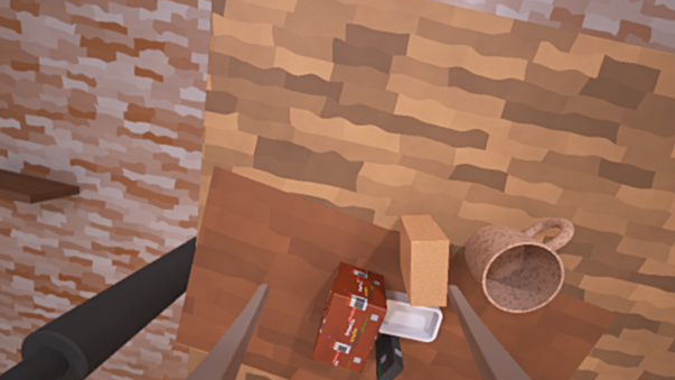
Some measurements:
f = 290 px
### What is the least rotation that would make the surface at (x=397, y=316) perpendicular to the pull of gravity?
1 degree

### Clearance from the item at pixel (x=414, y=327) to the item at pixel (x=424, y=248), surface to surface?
32 mm

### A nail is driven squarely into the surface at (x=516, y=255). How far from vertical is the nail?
1 degree

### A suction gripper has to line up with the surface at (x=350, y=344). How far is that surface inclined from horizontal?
0 degrees

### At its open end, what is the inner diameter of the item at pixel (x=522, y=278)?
66 mm

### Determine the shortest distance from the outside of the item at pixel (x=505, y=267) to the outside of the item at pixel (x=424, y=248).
36 mm

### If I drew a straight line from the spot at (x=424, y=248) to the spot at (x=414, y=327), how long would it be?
155 mm

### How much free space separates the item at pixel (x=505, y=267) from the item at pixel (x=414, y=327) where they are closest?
53 mm

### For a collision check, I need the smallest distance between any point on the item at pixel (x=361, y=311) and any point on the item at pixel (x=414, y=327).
5 mm

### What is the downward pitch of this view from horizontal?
78 degrees

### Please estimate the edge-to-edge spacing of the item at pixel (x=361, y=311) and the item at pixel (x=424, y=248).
22 mm

